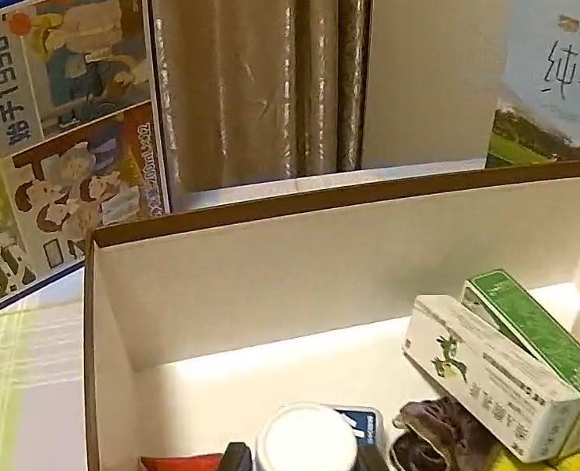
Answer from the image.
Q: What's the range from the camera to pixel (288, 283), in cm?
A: Roughly 35.9 cm.
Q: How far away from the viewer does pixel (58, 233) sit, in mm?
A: Maybe 423 mm.
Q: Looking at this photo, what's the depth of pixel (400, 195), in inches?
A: Roughly 13.3 in.
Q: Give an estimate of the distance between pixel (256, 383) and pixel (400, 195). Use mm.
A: They're about 148 mm apart.
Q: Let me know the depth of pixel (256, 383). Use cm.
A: Estimated at 36.6 cm.
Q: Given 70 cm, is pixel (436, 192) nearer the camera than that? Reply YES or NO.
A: YES
